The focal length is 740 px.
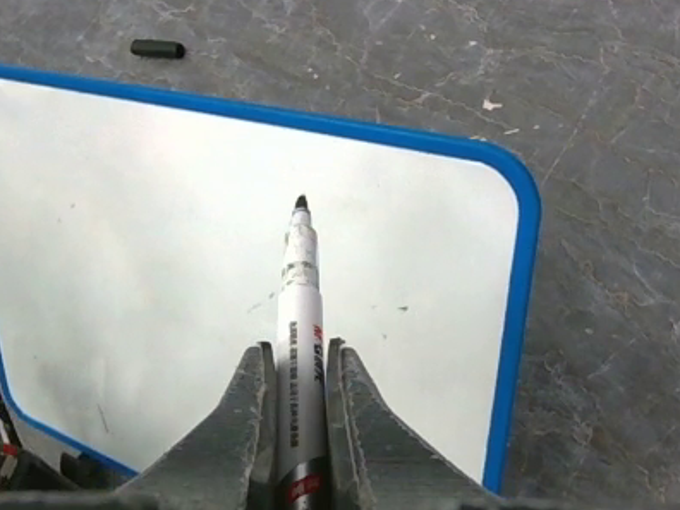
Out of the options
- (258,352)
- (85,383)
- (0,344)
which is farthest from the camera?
(0,344)

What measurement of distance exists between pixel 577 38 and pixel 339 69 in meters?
0.14

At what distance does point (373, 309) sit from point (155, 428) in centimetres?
15.2

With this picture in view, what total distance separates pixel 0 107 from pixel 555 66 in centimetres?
29.2

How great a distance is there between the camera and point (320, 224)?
25.3cm

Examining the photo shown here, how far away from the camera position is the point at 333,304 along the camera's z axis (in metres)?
0.26

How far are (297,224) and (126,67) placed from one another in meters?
0.42

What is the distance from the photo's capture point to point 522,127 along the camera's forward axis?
0.42 metres

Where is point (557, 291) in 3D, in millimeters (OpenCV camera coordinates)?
(108, 18, 374)

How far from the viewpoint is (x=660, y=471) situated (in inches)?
12.88

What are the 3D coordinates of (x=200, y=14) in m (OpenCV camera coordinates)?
(-0.103, -0.176, 0.545)

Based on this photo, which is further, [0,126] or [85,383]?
[85,383]

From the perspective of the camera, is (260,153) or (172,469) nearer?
(172,469)

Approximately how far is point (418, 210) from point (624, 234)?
7.15 inches

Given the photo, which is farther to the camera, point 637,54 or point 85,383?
point 637,54

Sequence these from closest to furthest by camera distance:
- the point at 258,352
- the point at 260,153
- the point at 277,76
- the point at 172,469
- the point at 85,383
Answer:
the point at 172,469 → the point at 258,352 → the point at 260,153 → the point at 85,383 → the point at 277,76

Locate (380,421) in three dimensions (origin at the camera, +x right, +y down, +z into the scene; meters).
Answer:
(0.005, 0.022, 0.098)

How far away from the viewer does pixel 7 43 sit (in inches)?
24.28

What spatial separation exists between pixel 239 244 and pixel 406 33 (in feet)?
0.82

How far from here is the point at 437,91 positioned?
44.5 cm

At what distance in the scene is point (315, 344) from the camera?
13.8cm

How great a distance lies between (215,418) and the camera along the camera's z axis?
0.10m

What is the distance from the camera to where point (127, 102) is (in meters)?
0.29
